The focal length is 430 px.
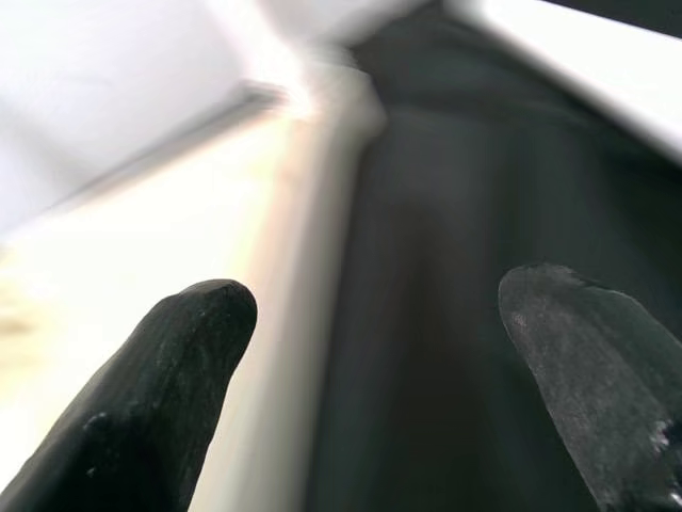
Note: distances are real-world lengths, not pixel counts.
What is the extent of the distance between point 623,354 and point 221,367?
67 millimetres

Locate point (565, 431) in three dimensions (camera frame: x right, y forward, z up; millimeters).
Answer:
(41, 78, -32)

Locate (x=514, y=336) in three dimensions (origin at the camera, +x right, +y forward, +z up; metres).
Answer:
(0.039, 0.097, -0.019)

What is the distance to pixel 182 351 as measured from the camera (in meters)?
0.066

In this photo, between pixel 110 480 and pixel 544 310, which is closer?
pixel 110 480

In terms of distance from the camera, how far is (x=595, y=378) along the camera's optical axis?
0.223ft

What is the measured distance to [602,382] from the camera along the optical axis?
6.6 centimetres

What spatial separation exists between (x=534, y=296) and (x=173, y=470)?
7.1 centimetres

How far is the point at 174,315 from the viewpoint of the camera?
7.2 centimetres

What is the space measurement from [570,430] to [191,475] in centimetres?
6.5

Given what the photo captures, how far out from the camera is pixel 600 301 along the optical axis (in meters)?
0.071

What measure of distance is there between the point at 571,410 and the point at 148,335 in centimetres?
7.2

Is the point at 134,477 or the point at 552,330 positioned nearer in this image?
the point at 134,477

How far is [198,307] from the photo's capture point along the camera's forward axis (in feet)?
0.246

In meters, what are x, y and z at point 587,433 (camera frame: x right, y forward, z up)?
(0.041, 0.071, -0.030)

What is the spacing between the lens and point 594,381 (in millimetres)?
68

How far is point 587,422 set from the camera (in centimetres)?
7.1

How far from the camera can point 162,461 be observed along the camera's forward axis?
6.0 cm

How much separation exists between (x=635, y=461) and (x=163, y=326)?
0.073 metres

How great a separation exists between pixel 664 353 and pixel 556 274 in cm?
2.6
